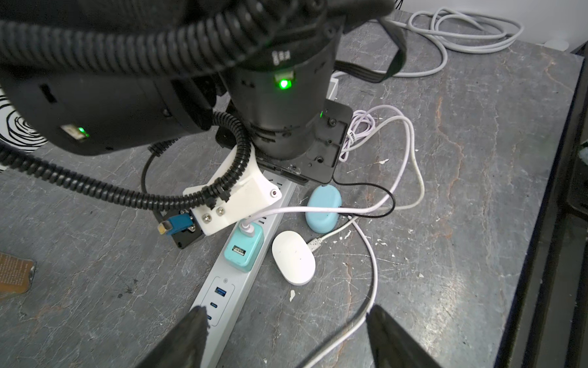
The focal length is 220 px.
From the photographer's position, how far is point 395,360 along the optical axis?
0.071m

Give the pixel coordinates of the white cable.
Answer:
(376, 276)

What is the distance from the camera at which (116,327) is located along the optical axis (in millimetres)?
241

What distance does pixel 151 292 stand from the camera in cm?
25.8

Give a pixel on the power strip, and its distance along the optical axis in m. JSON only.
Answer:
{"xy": [245, 287], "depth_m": 0.239}

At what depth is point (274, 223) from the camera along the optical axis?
0.270 meters

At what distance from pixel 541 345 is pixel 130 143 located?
0.372m

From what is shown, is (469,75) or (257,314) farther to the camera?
(469,75)

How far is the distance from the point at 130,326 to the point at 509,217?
0.475 meters

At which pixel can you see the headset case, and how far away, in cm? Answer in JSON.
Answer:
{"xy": [292, 258], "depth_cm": 24.6}

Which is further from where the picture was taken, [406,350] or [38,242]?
[38,242]

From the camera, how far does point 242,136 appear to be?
155mm

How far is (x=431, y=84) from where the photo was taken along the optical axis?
0.411 metres

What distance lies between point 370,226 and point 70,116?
286 mm

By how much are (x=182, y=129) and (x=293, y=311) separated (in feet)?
0.732

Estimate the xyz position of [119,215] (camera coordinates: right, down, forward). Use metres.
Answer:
(-0.257, 0.044, 0.311)

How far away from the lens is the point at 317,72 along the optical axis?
0.288ft

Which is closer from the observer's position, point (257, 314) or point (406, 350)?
point (406, 350)

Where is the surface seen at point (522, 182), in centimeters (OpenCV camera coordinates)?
(30.7, -0.1, 30.7)

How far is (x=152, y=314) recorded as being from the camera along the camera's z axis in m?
0.247
